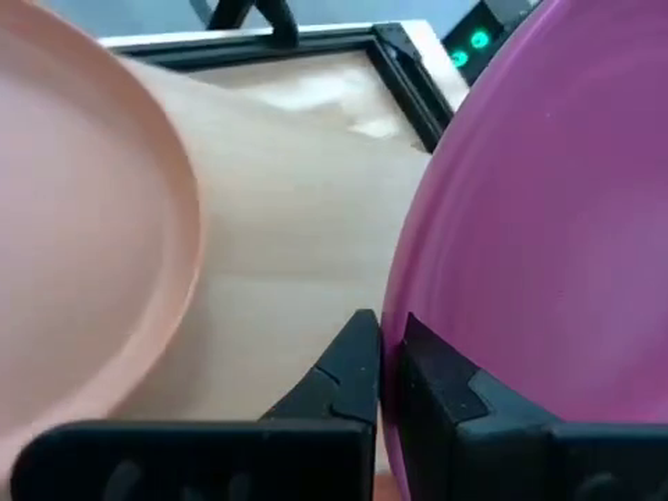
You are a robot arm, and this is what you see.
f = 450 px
Prompt: Please report the distance between the lens and the spot at (345, 372).
Response: 2.8 inches

Prompt: is the spot at (663, 245) further away than 4 inches from cam
Response: yes

Prompt: When you look at this photo, can you tell me which of the two, the spot at (590, 167) or the spot at (22, 124), is positioned farther away from the camera that took it?
Response: the spot at (22, 124)

Prompt: Determine whether the spot at (419, 93) is located at a distance greater than 17 inches from the camera.
Response: yes

Prompt: Could you work out the distance between the spot at (345, 372) and the spot at (642, 171)?
Response: 4.5 inches

Prompt: Calculate the distance from the spot at (22, 124) to the spot at (663, 245).
Response: 9.4 inches

Prompt: Measure how far the spot at (60, 255) and the spot at (590, 167) are from each other.
Response: 7.2 inches

